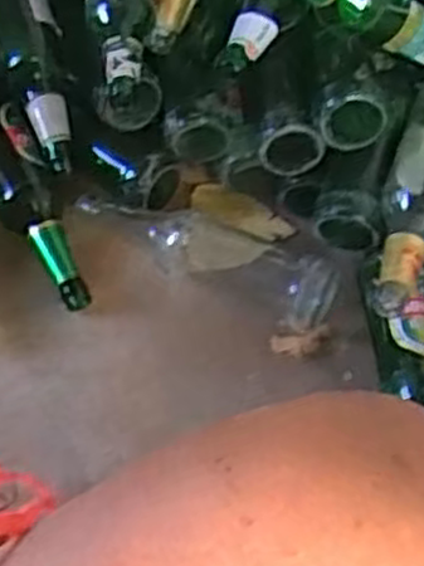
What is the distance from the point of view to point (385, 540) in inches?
9.39

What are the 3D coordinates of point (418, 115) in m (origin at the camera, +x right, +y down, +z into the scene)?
(0.196, -0.160, 0.894)

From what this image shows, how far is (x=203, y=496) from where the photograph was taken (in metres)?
0.250

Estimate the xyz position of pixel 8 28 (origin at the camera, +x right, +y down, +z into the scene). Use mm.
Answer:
(-225, -281, 1023)

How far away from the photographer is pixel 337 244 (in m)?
0.913

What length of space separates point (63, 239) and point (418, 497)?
70.5cm

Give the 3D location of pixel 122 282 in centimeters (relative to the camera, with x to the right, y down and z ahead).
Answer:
(-8.9, -0.1, 92.3)

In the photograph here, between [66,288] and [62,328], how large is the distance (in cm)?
4.0

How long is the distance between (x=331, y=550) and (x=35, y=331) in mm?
692

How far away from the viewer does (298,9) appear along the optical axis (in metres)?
0.908

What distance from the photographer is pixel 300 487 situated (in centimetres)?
24.5

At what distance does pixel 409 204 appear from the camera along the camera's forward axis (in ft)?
2.698

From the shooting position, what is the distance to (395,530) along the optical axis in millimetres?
241

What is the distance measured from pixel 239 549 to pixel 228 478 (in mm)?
20

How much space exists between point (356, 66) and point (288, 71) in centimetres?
9.1

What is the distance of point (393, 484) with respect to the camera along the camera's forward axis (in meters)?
0.249

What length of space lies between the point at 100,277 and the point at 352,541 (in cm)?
71.0

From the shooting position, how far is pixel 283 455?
25.3 cm
